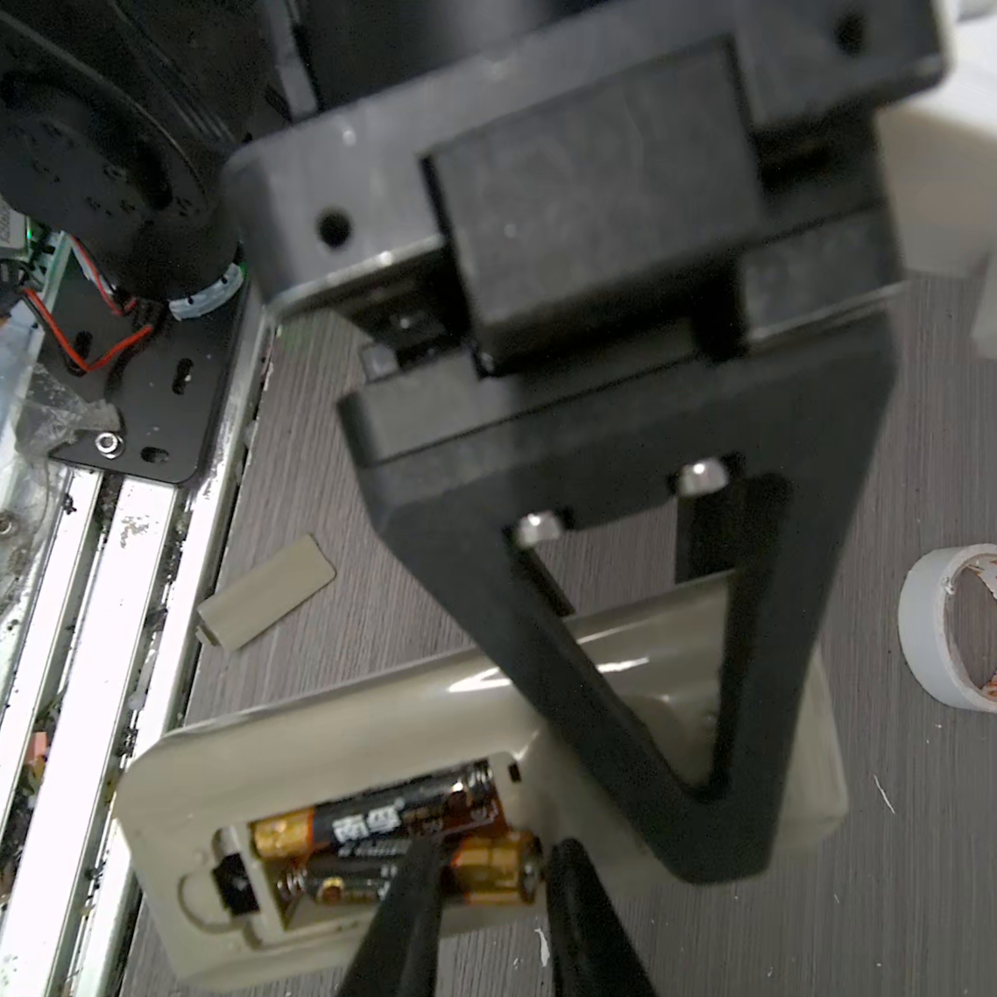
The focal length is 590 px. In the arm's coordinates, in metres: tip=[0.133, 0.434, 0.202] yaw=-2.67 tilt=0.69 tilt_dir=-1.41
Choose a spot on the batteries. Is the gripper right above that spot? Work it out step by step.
Batteries: pixel (390, 816)
Spot straight below the gripper: (488, 862)
Error right in the picture ≈ -0.015 m
Error up in the picture ≈ 0.005 m
Picture right, in the arm's axes = (cos(yaw), sin(yaw)) = (cos(-2.67), sin(-2.67)) = (-0.891, -0.454)
Picture up, in the arm's axes = (-sin(yaw), cos(yaw)) = (0.454, -0.891)
Move = error right · picture right + error up · picture up = -0.015 · (-0.891, -0.454) + 0.005 · (0.454, -0.891) = (0.016, 0.002) m
New position = tip + move = (0.133, 0.434) + (0.016, 0.002) = (0.149, 0.436) m
Length of the move = √(0.016² + 0.002²) = 0.016 m
Lined up (within 0.02 m)? 0.016 < 0.02, so yes
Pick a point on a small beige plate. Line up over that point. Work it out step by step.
Small beige plate: pixel (265, 592)
Spot straight below the gripper: (488, 862)
Error right in the picture ≈ -0.059 m
Error up in the picture ≈ 0.057 m
Picture right, in the arm's axes = (cos(yaw), sin(yaw)) = (cos(-2.67), sin(-2.67)) = (-0.891, -0.454)
Picture up, in the arm's axes = (-sin(yaw), cos(yaw)) = (0.454, -0.891)
Move = error right · picture right + error up · picture up = -0.059 · (-0.891, -0.454) + 0.057 · (0.454, -0.891) = (0.078, -0.024) m
New position = tip + move = (0.133, 0.434) + (0.078, -0.024) = (0.211, 0.410) m
Length of the move = √(0.078² + (-0.024)²) = 0.082 m
Lined up to begin with (within 0.02 m)? 0.082 ≥ 0.02, so no
